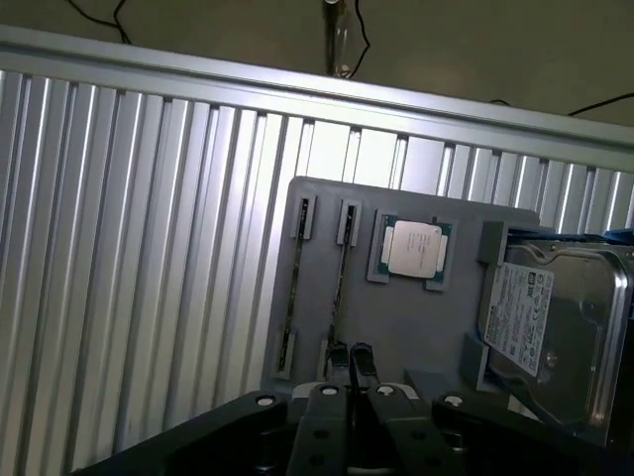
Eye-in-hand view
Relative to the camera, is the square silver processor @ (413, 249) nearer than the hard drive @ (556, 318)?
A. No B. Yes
A. No
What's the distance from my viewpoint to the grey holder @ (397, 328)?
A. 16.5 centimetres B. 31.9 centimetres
B. 31.9 centimetres
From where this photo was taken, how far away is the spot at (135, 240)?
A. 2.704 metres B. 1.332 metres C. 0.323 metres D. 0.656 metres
C. 0.323 metres
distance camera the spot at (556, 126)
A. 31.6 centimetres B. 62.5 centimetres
A. 31.6 centimetres
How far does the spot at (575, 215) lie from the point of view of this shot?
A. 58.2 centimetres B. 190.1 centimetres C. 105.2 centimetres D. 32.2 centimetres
D. 32.2 centimetres
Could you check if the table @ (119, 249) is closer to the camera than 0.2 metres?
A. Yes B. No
B. No
